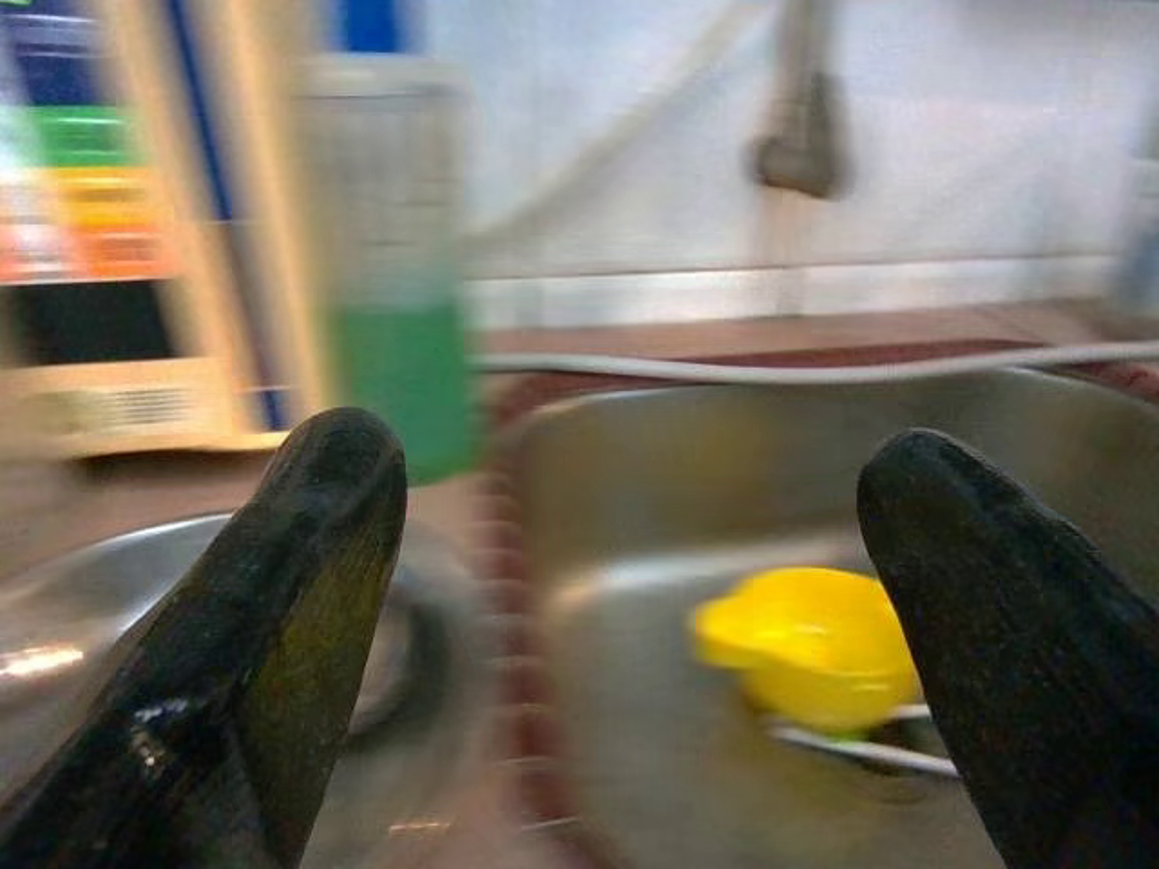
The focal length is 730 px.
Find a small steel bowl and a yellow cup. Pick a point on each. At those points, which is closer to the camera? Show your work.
Small steel bowl: at (91, 582), depth: about 22.5 cm
Yellow cup: at (815, 643), depth: about 40.8 cm
Depths: 22.5 < 40.8
Answer: small steel bowl
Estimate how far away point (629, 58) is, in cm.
43.3
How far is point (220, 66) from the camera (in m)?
0.240
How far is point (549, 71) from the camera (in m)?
0.427
